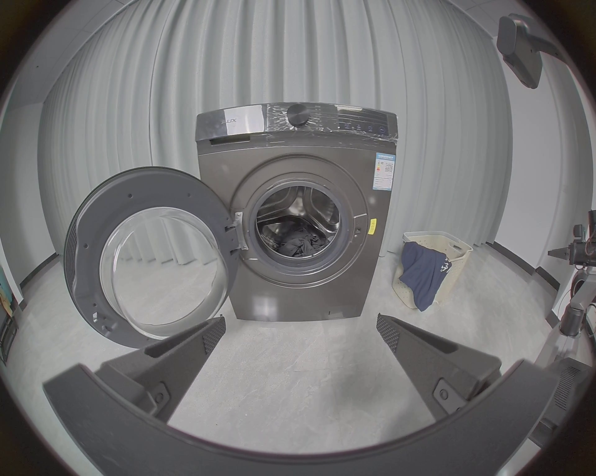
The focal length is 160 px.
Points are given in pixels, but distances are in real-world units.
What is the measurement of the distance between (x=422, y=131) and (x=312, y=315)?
133.9 cm

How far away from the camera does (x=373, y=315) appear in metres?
0.727

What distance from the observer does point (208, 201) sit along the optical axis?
369 millimetres

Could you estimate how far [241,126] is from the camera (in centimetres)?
36.3

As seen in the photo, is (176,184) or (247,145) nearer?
(176,184)

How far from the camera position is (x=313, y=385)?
1.465 ft

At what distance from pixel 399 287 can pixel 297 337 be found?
0.630 meters

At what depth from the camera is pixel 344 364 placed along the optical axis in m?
0.515

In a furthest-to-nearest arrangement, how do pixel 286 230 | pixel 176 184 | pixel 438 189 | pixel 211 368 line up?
1. pixel 438 189
2. pixel 286 230
3. pixel 211 368
4. pixel 176 184

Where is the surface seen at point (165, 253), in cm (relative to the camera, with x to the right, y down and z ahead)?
(-106.5, 13.2, 107.7)

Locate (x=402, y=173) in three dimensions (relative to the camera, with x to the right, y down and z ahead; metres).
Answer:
(0.757, -0.462, 0.985)

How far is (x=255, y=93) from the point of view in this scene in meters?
0.701

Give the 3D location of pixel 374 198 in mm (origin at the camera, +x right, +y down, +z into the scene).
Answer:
(238, -123, 464)

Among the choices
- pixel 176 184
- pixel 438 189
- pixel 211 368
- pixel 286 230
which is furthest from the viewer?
pixel 438 189

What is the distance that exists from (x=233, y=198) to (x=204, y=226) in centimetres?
13.3

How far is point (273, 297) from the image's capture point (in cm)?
62.5

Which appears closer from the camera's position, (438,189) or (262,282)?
(262,282)

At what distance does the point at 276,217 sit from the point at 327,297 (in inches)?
17.84

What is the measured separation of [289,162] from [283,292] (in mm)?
470

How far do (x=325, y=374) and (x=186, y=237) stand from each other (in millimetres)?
1188

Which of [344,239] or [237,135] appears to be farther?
[344,239]

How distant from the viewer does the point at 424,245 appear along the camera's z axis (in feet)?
2.710

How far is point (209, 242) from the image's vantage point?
0.391m
